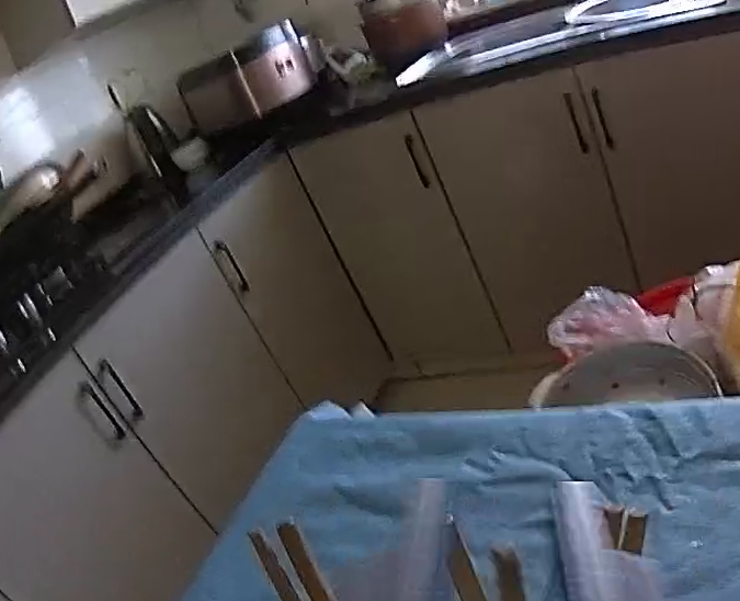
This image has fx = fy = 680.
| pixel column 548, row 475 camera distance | 0.435 m |
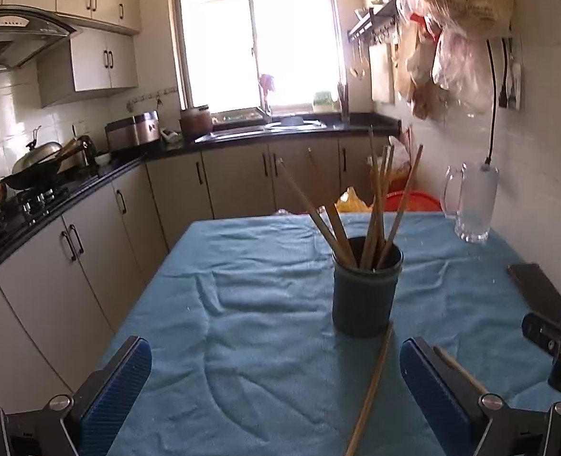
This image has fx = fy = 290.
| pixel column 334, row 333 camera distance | 0.346 m |
